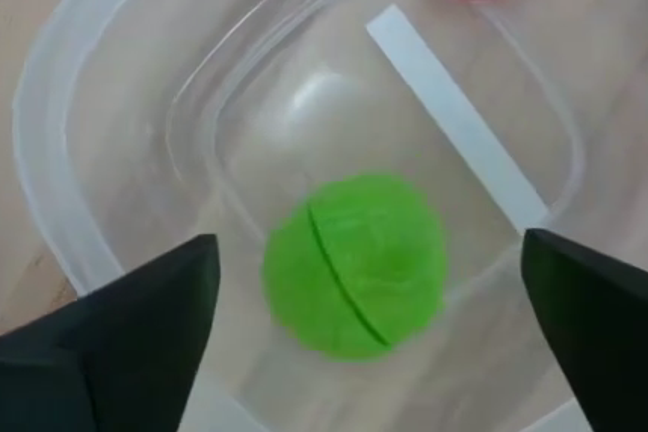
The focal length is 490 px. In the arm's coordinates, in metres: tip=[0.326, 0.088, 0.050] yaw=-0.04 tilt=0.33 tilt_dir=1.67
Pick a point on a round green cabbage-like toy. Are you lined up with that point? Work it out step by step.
Round green cabbage-like toy: at (354, 269)
Going straight down, the gripper lands at: (366, 241)
Gap right in the image ≈ -0.003 m
Gap up in the image ≈ -0.006 m
Image right, in the arm's axes = (cos(yaw), sin(yaw)) = (cos(-0.04), sin(-0.04)) = (0.999, -0.040)
Image up, in the arm's axes = (-sin(yaw), cos(yaw)) = (0.040, 0.999)
Move = gap right × image right + gap up × image up = -0.003 × (0.999, -0.040) + (-0.006) × (0.040, 0.999) = (-0.003, -0.006) m
Target = tip + move = (0.326, 0.088) + (-0.003, -0.006) = (0.323, 0.082) m
Distance to move = √((-0.003)² + (-0.006)²) = 0.007 m
Lined up (within 0.02 m)? 0.007 < 0.02, so yes
